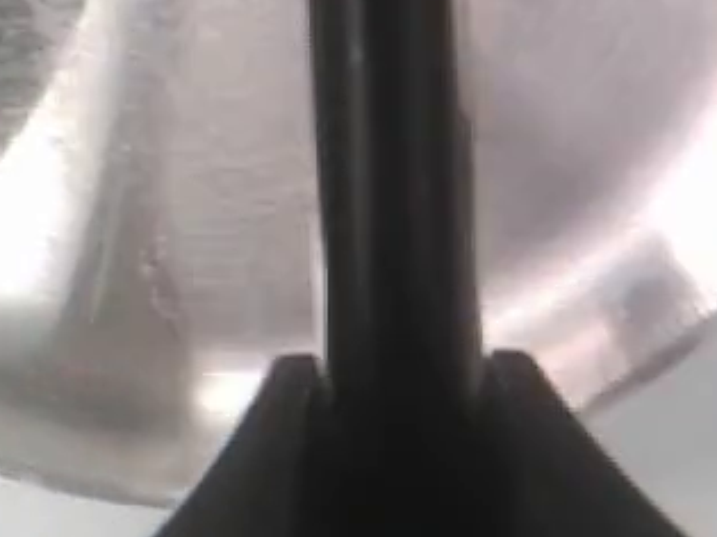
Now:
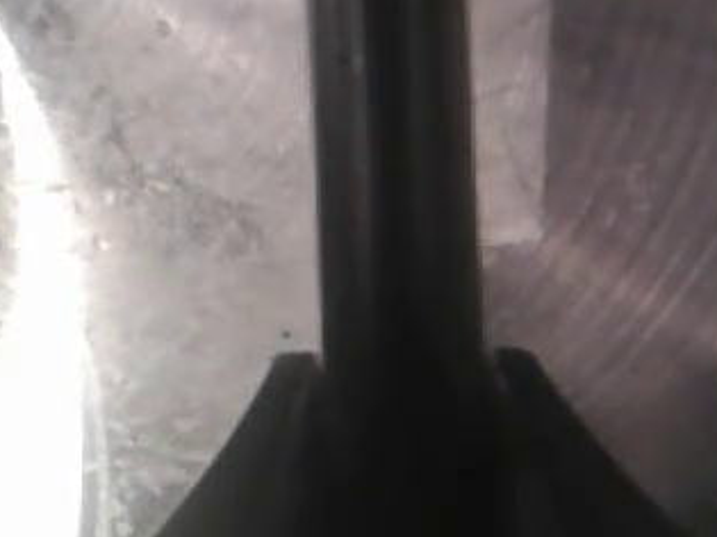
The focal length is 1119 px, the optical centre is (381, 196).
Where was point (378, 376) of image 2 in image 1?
moved
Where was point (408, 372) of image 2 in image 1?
moved
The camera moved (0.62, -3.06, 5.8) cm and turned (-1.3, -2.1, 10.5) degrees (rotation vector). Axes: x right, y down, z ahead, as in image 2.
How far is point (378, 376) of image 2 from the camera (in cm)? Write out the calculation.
In image 1: it moved, so can't triangulate
Estimated depth ~ 10.5 cm
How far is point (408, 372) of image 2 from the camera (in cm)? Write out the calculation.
In image 1: it moved, so can't triangulate
Estimated depth ~ 10.5 cm
